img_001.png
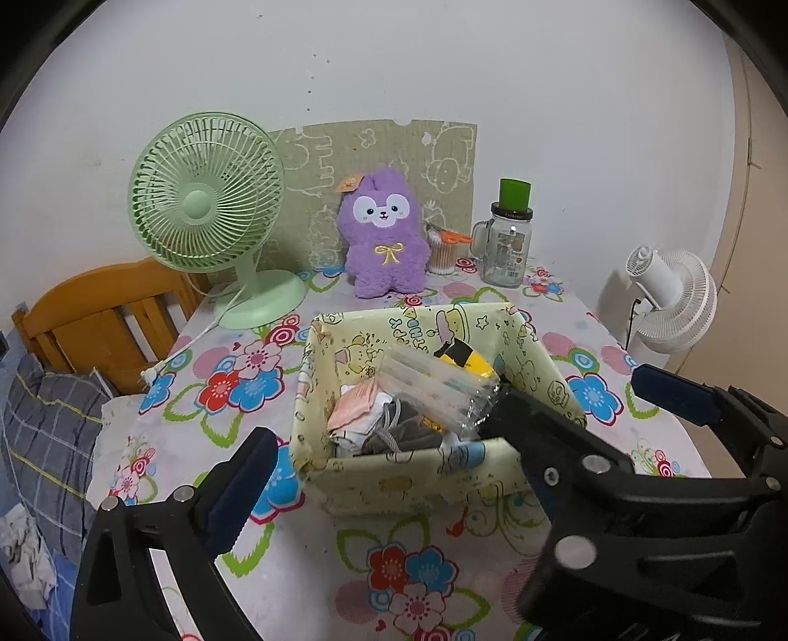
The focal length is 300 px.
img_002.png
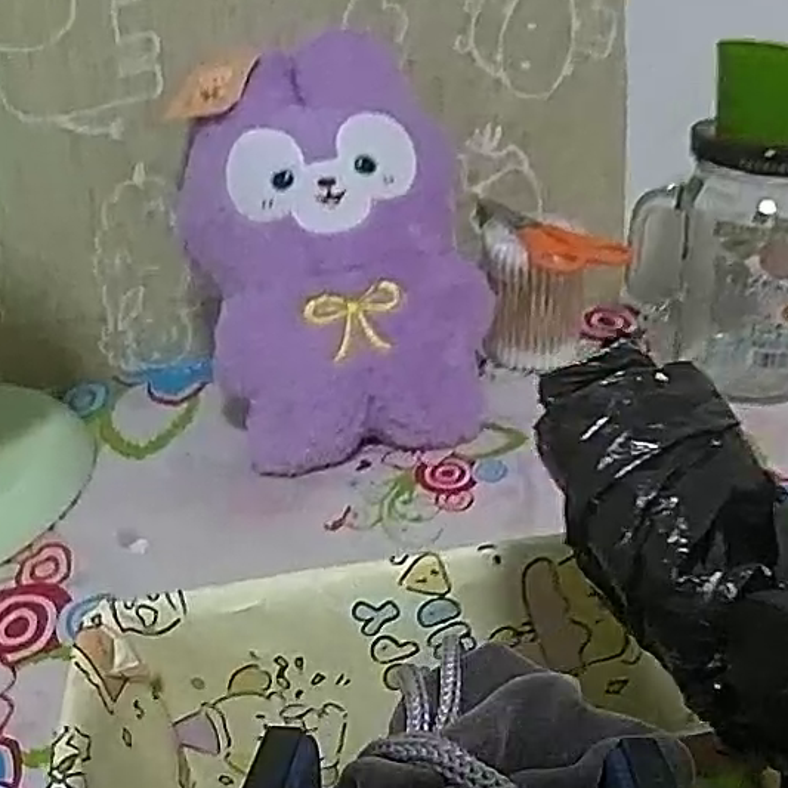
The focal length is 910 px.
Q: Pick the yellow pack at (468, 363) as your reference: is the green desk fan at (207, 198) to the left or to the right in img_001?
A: left
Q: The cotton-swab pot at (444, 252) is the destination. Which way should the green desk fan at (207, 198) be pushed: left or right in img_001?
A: right
